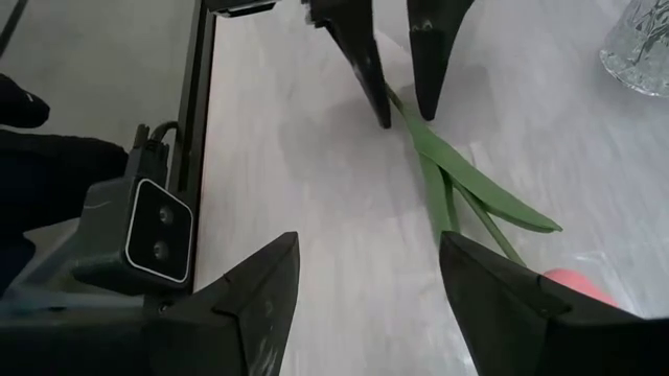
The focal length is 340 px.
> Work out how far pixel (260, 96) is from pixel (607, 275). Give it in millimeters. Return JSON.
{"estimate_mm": 228}
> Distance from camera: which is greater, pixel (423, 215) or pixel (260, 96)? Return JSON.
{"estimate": "pixel (260, 96)"}
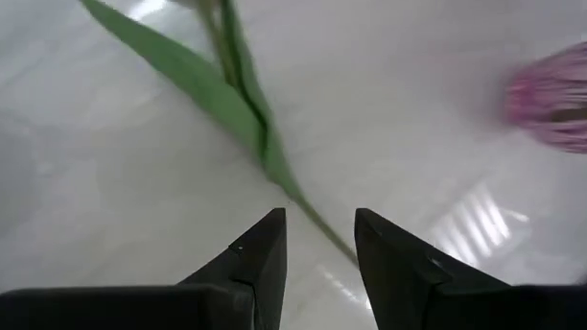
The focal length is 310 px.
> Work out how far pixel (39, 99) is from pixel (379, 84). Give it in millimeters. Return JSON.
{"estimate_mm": 168}
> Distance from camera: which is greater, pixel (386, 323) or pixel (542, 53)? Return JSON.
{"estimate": "pixel (542, 53)"}
